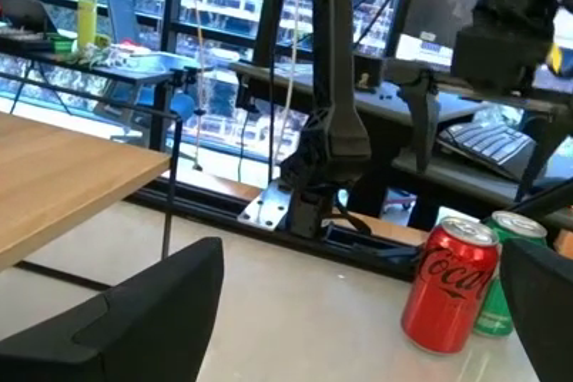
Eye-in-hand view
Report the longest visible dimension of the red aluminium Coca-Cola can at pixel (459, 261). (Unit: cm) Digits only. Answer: 12.9
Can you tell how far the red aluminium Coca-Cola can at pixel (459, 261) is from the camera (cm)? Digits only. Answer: 40.5
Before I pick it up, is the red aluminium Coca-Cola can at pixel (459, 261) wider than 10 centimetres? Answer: no
